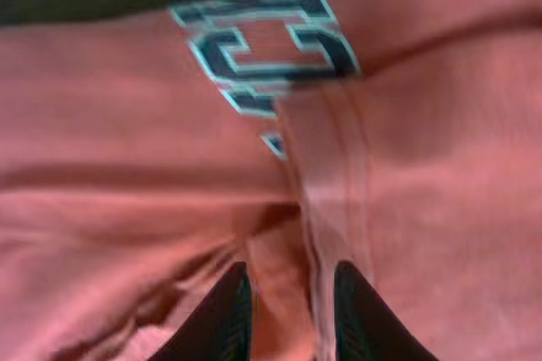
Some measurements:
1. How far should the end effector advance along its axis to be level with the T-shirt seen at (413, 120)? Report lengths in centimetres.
4.4 cm
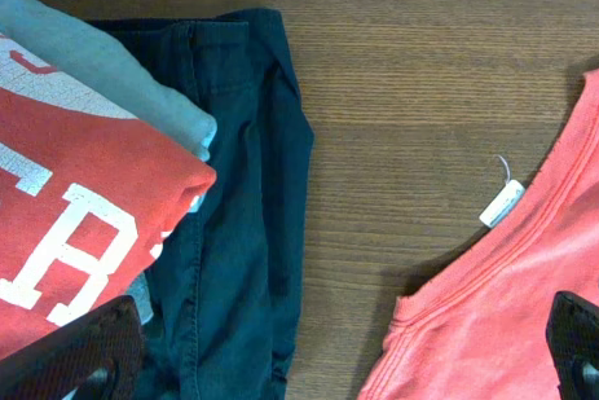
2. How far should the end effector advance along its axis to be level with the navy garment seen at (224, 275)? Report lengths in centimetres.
11.1 cm
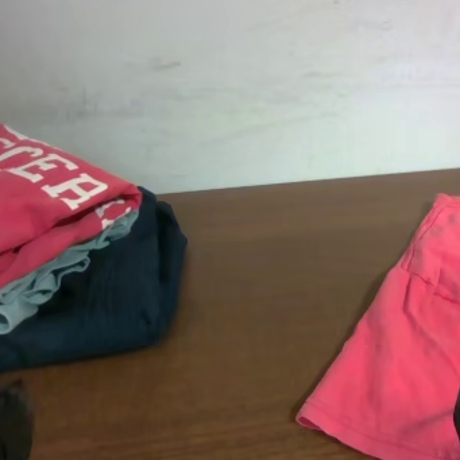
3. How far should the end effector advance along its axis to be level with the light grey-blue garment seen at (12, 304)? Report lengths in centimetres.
19.5 cm
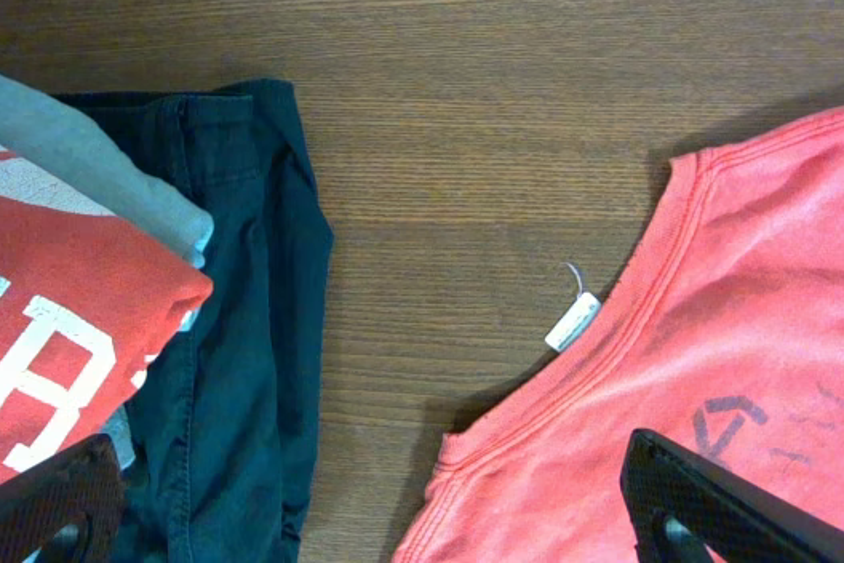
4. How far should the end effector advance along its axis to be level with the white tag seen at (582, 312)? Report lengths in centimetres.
14.9 cm
